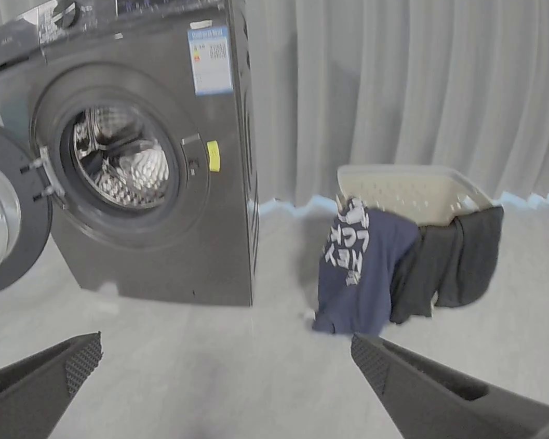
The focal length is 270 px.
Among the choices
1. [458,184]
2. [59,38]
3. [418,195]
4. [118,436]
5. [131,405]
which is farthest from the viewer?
[418,195]

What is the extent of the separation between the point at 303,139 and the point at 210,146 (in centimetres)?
62.4

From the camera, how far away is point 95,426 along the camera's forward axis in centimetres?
45.3

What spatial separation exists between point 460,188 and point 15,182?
1.147 meters

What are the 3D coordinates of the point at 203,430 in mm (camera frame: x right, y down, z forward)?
(-133, 467, 496)

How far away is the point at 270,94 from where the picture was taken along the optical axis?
0.994 meters

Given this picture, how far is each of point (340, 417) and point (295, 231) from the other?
69.1 cm

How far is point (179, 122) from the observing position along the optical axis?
0.463 m

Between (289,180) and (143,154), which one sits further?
(289,180)

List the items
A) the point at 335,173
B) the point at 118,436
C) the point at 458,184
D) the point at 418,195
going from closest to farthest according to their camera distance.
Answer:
1. the point at 118,436
2. the point at 458,184
3. the point at 418,195
4. the point at 335,173

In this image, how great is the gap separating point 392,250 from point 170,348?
59.7 centimetres

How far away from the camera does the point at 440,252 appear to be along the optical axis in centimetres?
56.9

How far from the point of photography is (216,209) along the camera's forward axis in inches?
22.39

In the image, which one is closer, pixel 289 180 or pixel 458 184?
pixel 458 184

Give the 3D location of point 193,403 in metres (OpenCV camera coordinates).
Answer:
(-0.168, 0.433, 0.545)

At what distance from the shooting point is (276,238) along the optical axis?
3.508 ft

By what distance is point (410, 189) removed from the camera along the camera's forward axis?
79.3 cm

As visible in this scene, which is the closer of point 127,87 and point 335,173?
point 127,87

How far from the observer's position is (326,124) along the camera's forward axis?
1.078 metres

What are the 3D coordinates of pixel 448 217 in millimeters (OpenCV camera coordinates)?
(531, 2, 775)

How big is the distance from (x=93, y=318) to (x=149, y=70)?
74.6 centimetres

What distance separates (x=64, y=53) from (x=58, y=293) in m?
0.817

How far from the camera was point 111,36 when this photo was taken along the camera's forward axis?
0.352 meters
